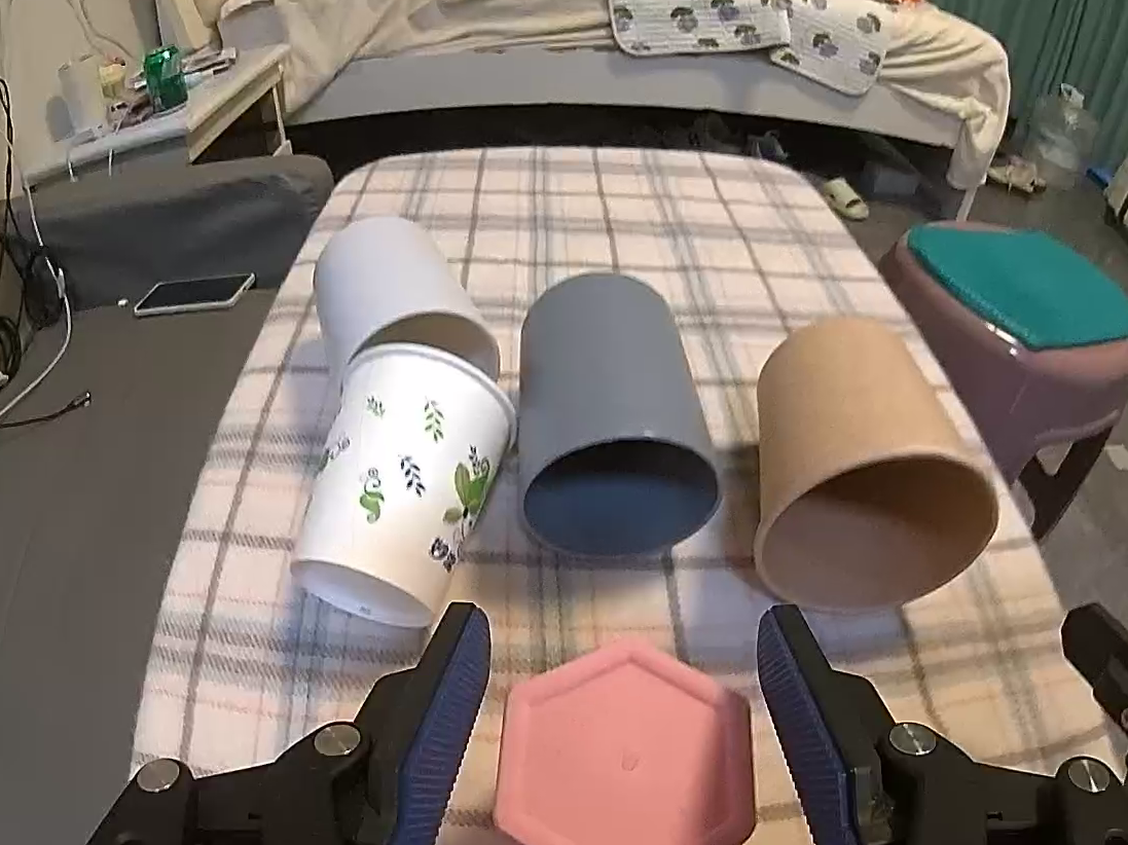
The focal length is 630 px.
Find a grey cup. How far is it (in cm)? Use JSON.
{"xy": [619, 475], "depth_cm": 25.5}
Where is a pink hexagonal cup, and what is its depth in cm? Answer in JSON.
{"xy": [624, 768], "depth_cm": 10.3}
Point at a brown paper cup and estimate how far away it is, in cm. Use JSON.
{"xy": [876, 503], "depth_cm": 25.1}
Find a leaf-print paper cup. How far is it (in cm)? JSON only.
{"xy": [419, 438], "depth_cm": 19.5}
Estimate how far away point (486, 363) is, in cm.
24.7
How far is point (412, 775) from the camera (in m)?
0.07
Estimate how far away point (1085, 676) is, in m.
0.13
